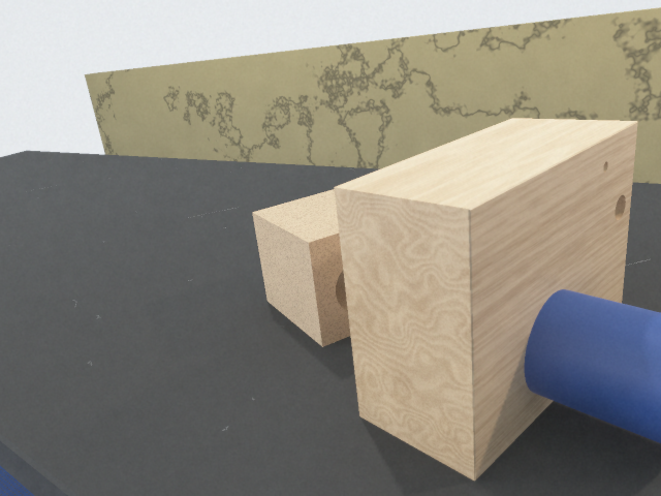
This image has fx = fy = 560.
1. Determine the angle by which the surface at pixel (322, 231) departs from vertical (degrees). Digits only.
89
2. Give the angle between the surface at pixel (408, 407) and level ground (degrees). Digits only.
90
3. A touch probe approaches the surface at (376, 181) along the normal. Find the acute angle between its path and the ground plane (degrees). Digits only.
90
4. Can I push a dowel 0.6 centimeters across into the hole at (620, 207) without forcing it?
yep
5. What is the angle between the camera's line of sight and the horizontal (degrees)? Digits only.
22
